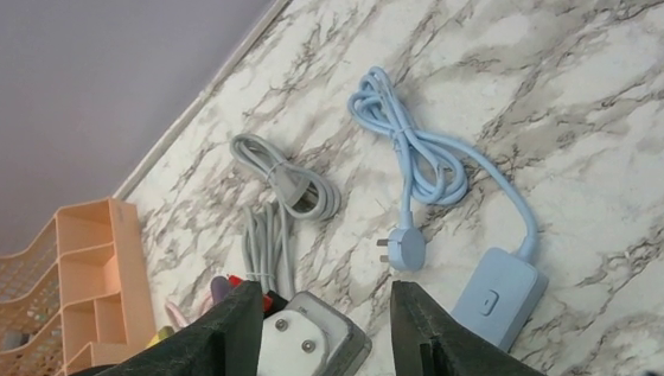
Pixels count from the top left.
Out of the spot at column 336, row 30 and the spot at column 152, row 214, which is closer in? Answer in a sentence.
Looking at the spot at column 336, row 30 and the spot at column 152, row 214, what sits nearer the lens is the spot at column 336, row 30.

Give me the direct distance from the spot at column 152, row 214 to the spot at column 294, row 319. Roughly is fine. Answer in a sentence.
The spot at column 152, row 214 and the spot at column 294, row 319 sit about 57 centimetres from each other.

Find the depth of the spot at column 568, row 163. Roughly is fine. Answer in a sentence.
The camera depth at the spot at column 568, row 163 is 38 centimetres.

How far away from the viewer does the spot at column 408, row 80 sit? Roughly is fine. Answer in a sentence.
The camera depth at the spot at column 408, row 80 is 51 centimetres.

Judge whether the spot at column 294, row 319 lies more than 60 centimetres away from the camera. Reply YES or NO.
NO

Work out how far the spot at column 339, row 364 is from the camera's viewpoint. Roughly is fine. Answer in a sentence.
The spot at column 339, row 364 is at a depth of 23 centimetres.

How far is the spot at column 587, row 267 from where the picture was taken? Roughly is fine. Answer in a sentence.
Seen from the camera, the spot at column 587, row 267 lies at a depth of 35 centimetres.

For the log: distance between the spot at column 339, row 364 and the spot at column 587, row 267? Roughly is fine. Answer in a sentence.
Measured point to point, the spot at column 339, row 364 and the spot at column 587, row 267 are 21 centimetres apart.

